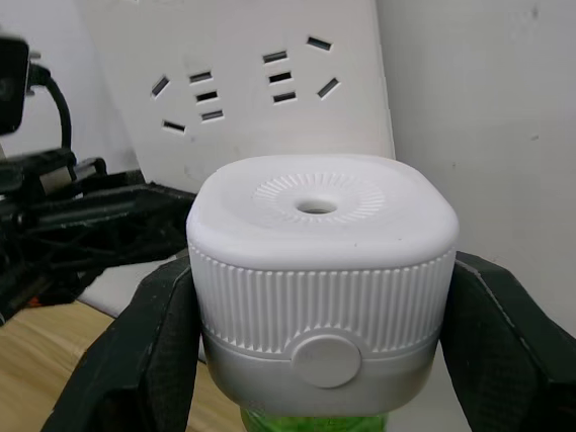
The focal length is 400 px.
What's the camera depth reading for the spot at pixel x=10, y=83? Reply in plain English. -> 14.1 centimeters from the camera.
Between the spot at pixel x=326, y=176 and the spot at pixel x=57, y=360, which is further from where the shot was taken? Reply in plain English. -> It would be the spot at pixel x=57, y=360.
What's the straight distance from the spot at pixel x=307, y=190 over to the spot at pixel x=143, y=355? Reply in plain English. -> Close to 5.2 centimeters.
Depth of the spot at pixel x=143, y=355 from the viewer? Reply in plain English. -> The camera is 6.0 centimeters from the spot at pixel x=143, y=355.
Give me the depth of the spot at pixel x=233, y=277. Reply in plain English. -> Looks like 7.0 centimeters.
